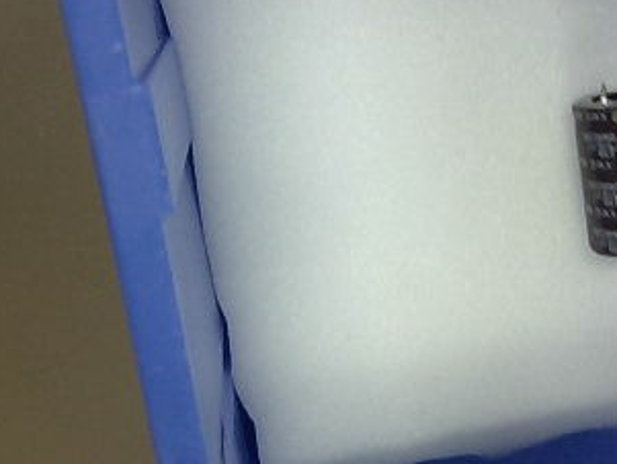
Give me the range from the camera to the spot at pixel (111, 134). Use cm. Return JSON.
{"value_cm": 22.0}
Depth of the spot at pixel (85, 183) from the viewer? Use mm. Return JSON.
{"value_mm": 346}
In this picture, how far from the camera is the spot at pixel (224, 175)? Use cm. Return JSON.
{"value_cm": 32.3}
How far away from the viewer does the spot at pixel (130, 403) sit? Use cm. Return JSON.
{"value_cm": 37.1}
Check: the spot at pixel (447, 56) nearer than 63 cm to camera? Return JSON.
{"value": true}
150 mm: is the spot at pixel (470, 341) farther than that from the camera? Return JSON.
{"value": true}
